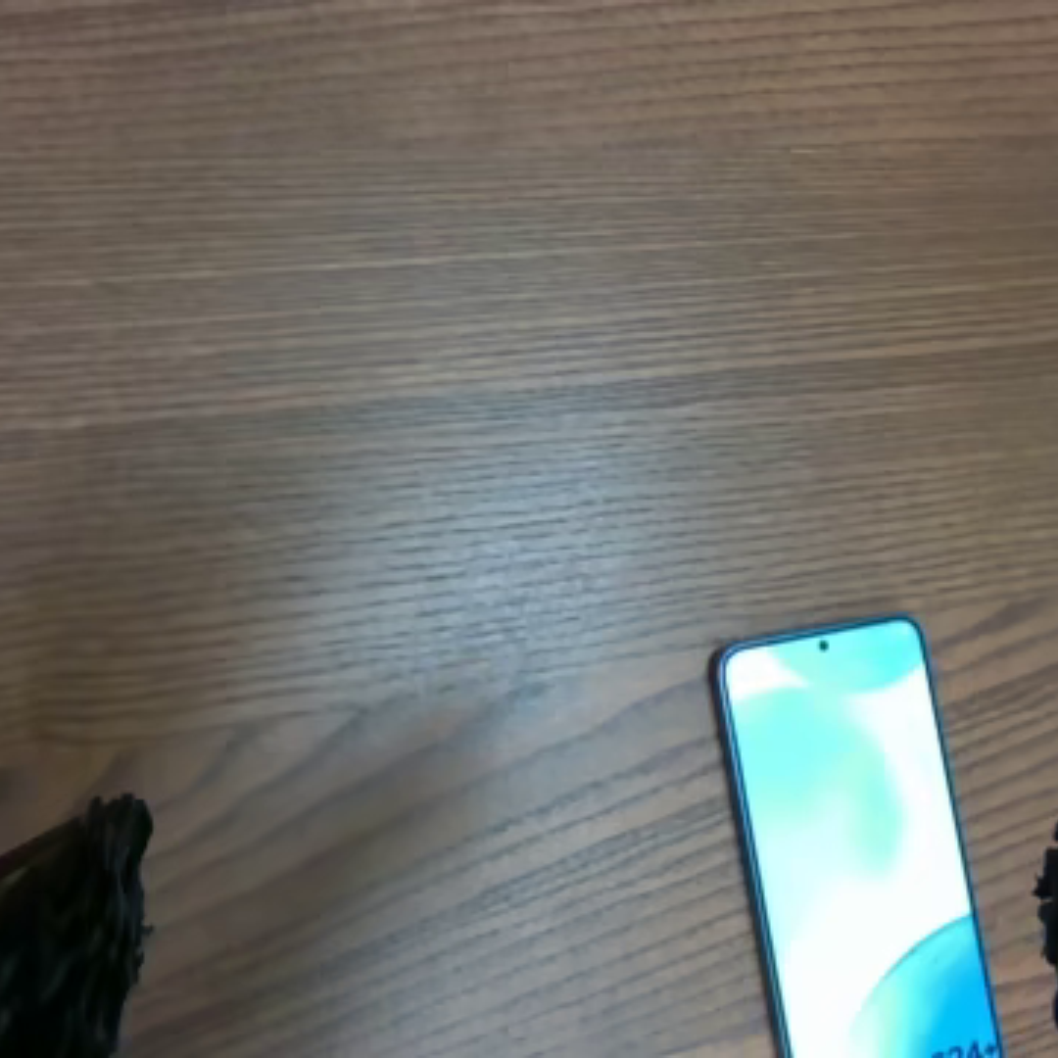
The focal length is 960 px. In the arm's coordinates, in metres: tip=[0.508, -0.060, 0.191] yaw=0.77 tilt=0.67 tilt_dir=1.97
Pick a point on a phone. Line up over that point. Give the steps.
Phone: pixel (868, 924)
Where the gripper would land: (415, 745)
Error right in the picture ≈ 0.144 m
Error up in the picture ≈ -0.058 m
Picture right, in the arm's axes = (cos(yaw), sin(yaw)) = (cos(0.77), sin(0.77)) = (0.718, 0.696)
Picture up, in the arm's axes = (-sin(yaw), cos(yaw)) = (-0.696, 0.718)
Move = error right * picture right + error up * picture up = 0.144 * (0.718, 0.696) + (-0.058) * (-0.696, 0.718) = (0.144, 0.059) m
Target = tip + move = (0.508, -0.060) + (0.144, 0.059) = (0.652, -0.001) m
Length of the move = sqrt(0.144^2 + 0.059^2) = 0.156 m
Lined up already (within 0.02 m)? 0.156 >= 0.02, so no
